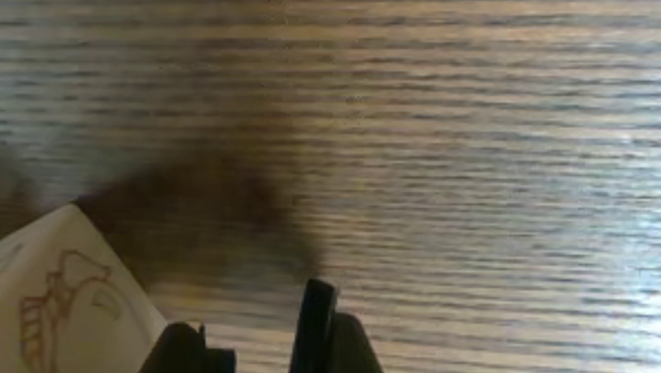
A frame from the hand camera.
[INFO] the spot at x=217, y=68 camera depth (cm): 9
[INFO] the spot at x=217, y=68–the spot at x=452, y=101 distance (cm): 3
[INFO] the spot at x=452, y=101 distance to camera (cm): 9
